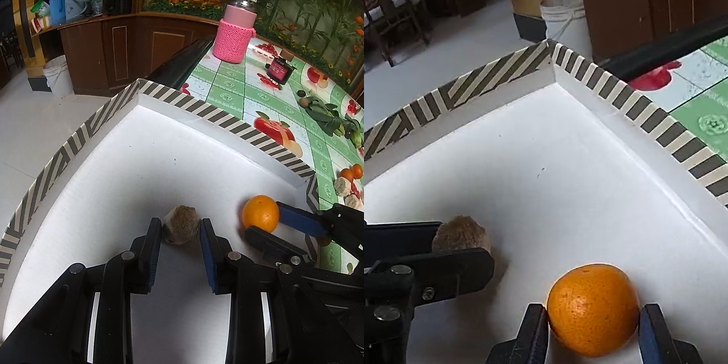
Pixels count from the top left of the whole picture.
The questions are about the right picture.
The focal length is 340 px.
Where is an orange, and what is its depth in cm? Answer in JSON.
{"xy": [593, 309], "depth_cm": 11.0}
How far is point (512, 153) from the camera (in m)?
0.195
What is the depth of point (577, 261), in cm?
15.2
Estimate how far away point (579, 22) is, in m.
1.500
